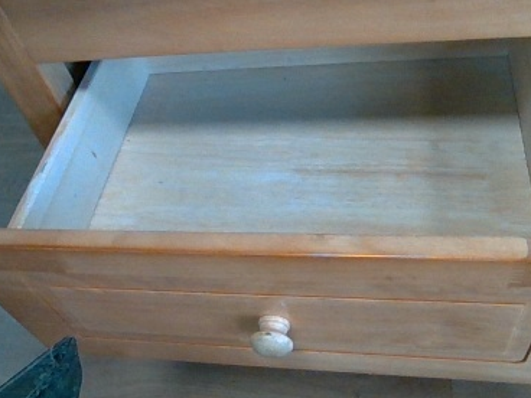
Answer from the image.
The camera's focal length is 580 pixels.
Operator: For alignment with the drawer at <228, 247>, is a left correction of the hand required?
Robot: Yes
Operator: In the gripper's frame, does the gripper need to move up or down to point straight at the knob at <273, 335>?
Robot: Down
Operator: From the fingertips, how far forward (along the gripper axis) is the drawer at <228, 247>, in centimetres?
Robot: 16.2 cm
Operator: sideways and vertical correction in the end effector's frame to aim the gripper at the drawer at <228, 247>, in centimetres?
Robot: Left 2.3 cm, then down 8.1 cm
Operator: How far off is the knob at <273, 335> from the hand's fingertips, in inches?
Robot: 8.8 in
